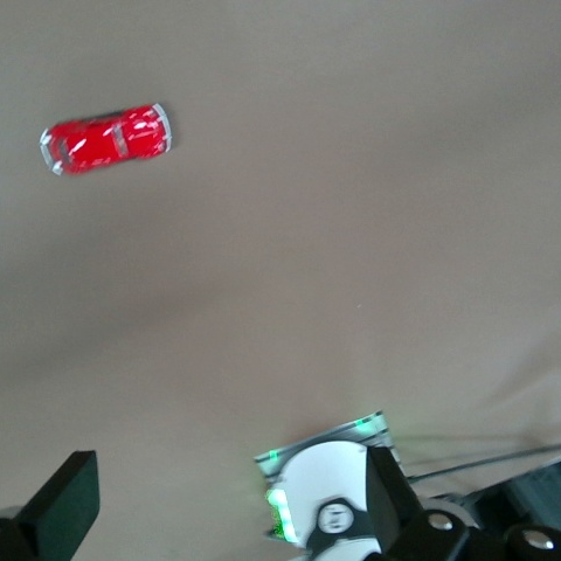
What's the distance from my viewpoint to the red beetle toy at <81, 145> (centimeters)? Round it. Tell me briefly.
Looking through the camera, the red beetle toy at <81, 145> is about 39 cm away.
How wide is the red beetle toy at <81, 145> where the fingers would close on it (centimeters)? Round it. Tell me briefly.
The true width of the red beetle toy at <81, 145> is 4 cm.
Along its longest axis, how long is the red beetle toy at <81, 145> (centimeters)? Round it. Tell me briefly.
The estimated length of the red beetle toy at <81, 145> is 11 cm.
